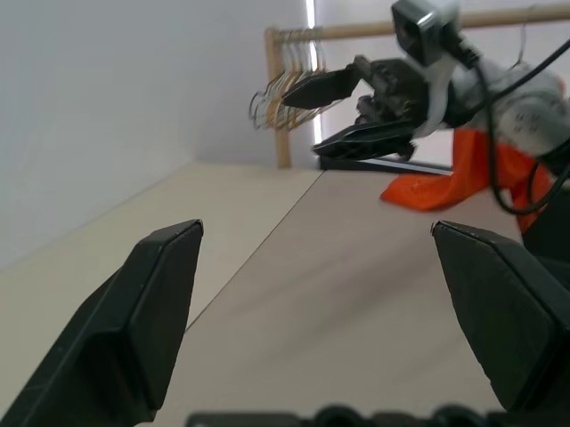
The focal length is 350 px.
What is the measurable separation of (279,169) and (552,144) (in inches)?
22.42

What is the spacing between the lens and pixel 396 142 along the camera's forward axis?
0.276 metres

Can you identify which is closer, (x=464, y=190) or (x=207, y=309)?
(x=207, y=309)

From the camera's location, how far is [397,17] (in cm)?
25.2

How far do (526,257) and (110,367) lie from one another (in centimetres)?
8.5

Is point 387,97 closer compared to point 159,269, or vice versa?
point 159,269

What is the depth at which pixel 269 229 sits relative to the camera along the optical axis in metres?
0.616

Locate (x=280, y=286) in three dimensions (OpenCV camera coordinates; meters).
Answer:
(-0.004, 0.098, 0.485)

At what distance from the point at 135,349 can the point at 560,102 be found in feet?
1.277

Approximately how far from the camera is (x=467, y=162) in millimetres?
606

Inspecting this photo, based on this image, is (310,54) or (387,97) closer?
(387,97)

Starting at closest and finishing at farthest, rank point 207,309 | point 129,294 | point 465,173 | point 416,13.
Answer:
1. point 129,294
2. point 416,13
3. point 207,309
4. point 465,173

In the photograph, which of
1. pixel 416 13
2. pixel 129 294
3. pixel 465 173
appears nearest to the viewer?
pixel 129 294

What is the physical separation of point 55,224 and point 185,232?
2.082 feet

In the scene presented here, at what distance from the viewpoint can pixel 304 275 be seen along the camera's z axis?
0.502m

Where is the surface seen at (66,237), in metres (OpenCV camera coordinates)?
(-0.388, 0.040, 0.627)

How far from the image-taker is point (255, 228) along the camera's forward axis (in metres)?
0.623

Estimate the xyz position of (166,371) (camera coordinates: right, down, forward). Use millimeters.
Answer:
(-25, 33, 75)

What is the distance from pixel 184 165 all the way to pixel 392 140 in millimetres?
688

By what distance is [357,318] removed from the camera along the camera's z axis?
1.386ft

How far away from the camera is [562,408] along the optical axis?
0.061 metres

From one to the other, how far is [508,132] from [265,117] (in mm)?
457

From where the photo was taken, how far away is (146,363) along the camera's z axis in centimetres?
6.5
